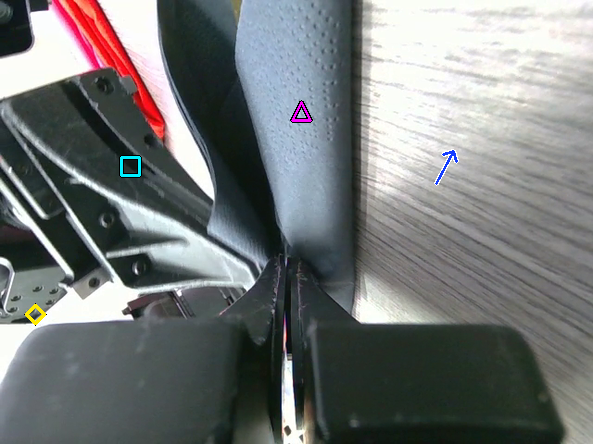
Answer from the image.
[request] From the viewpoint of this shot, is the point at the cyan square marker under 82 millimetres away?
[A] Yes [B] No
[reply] B
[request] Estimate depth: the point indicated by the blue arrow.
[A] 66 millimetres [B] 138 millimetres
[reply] A
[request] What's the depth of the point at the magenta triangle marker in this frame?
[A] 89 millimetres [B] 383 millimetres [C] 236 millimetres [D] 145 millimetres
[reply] A
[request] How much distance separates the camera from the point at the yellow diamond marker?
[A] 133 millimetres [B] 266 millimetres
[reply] B
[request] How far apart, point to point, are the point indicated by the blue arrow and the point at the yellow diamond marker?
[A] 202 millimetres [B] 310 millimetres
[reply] B
